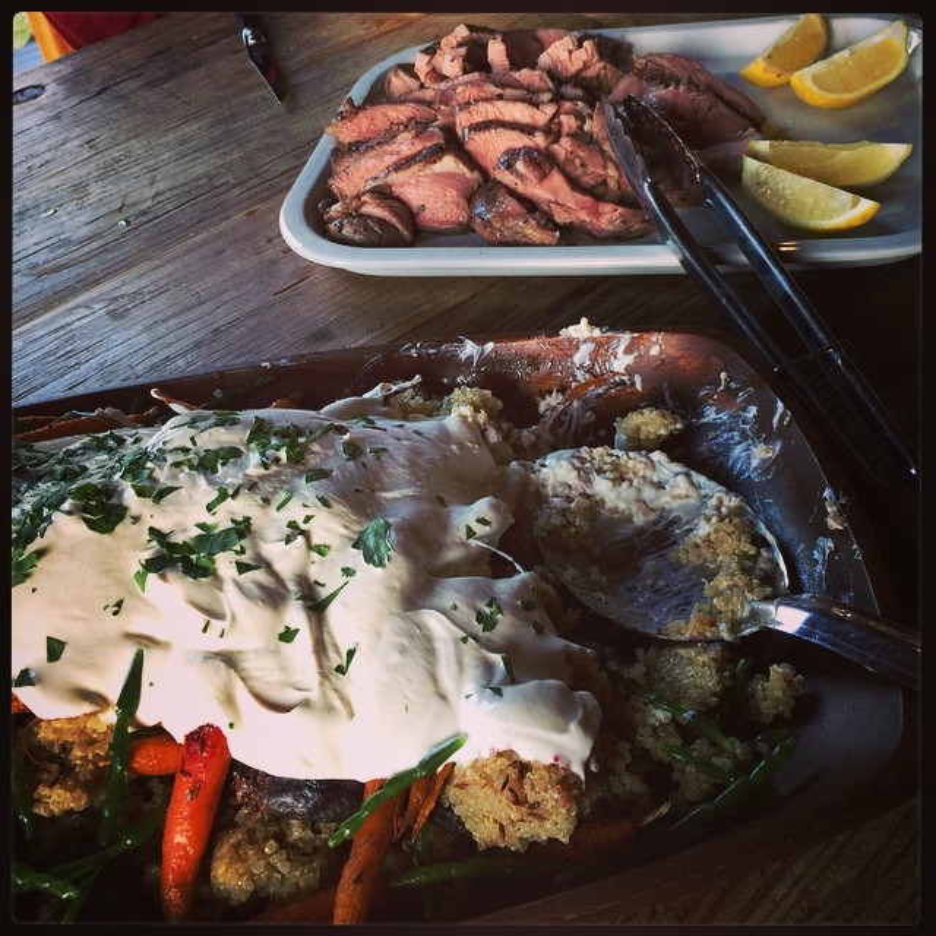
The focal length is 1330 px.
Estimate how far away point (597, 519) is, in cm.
52.2
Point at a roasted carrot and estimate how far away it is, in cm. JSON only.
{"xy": [192, 818], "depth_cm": 45.4}
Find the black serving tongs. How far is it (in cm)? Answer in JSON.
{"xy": [762, 259], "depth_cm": 59.0}
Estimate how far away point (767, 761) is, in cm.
46.1
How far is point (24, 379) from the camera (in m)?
0.641
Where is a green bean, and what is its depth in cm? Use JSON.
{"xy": [120, 749], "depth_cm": 45.5}
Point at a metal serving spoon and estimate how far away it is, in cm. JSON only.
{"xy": [674, 587], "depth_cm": 50.8}
